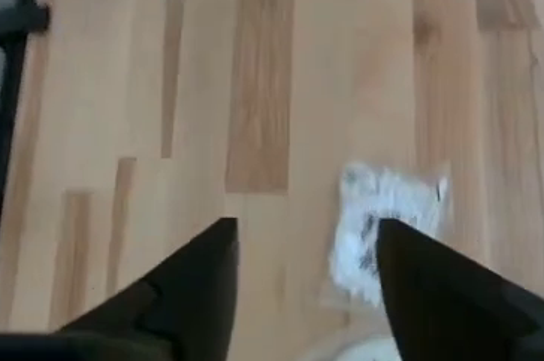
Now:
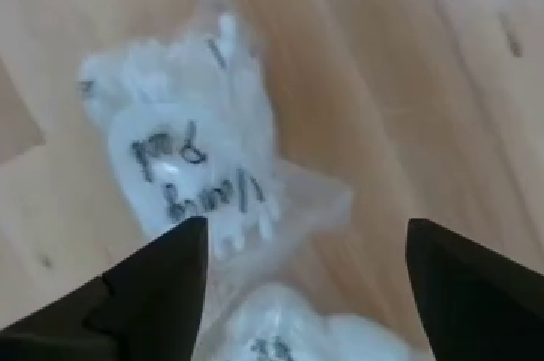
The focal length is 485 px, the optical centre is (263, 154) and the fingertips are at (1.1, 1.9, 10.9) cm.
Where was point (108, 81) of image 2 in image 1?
[370, 179]
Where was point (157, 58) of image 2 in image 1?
[404, 181]
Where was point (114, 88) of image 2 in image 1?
[374, 184]
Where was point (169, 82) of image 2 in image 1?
[410, 194]
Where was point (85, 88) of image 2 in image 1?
[351, 177]
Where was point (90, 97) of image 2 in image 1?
[353, 182]
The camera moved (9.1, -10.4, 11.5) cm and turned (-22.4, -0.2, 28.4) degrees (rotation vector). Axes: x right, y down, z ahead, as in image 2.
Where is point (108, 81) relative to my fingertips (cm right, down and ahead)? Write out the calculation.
Match in image 1: (370, 179)
Lens distortion: small
Without the rotation = (370, 179) rotated by (22.4, 0.2, -28.4) degrees = (330, -70)
Disparity in x = 330 - 108 = 222 px
Pixels from centre = 330 - 263 = 67 px
Depth = (focal length * move right - pixels from centre * move ahead) / disparity = (485 * 9.1 - 67 * 11.5) / 222 = (4413.5 - 770.5) / 222 = 3643 / 222 = 16.4 cm
Right of the camera = (x - centre x) * depth / focal length = (108 - 263) * 16.4 / 485 = -5.2 cm
Down from the camera = (y - centre y) * depth / focal length = (81 - 154) * 16.4 / 485 = -2.5 cm
Offset = (right, down, depth) - fingertips = (-5.2, -2.5, 16.4) - (1.1, 1.9, 10.9) = (-6.3, -4.4, 5.5) cm
If I closed now, would that point be between the fingertips? no
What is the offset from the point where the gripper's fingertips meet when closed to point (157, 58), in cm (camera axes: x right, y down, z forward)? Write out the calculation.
Match in image 1: (404, 181)
Lens distortion: small
Without the rotation = (404, 181) rotated by (22.4, 0.2, -28.4) degrees = (364, -87)
Disparity in x = 364 - 157 = 207 px
Pixels from centre = 364 - 263 = 101 px
Depth = (focal length * move right - pixels from centre * move ahead) / disparity = (485 * 9.1 - 101 * 11.5) / 207 = (4413.5 - 1161.5) / 207 = 3252 / 207 = 15.7 cm
Right of the camera = (x - centre x) * depth / focal length = (157 - 263) * 15.7 / 485 = -3.4 cm
Down from the camera = (y - centre y) * depth / focal length = (58 - 154) * 15.7 / 485 = -3.1 cm
Offset = (right, down, depth) - fingertips = (-3.4, -3.1, 15.7) - (1.1, 1.9, 10.9) = (-4.5, -5.0, 4.8) cm
If I closed now, would that point be between the fingertips? no
